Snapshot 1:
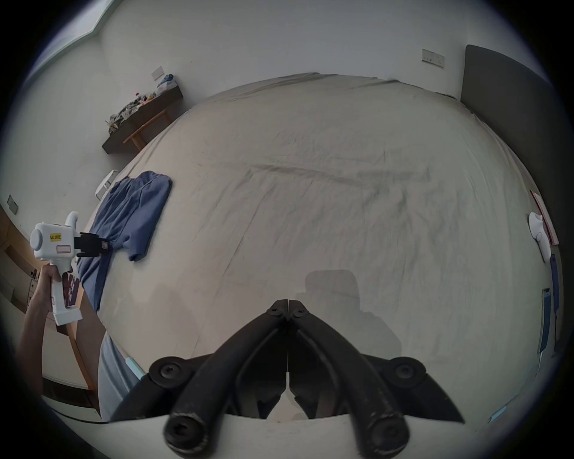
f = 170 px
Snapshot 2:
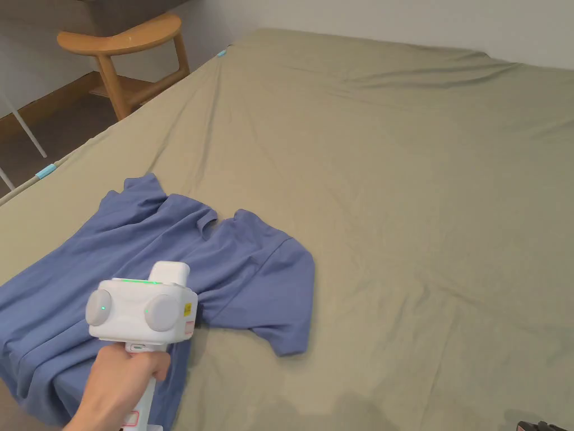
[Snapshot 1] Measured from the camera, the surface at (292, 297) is seventeen centimetres away.
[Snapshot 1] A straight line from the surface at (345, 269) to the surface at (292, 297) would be six centimetres long.
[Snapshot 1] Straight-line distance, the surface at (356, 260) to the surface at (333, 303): six centimetres.
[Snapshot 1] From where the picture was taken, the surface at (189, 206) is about twenty-eight centimetres away.
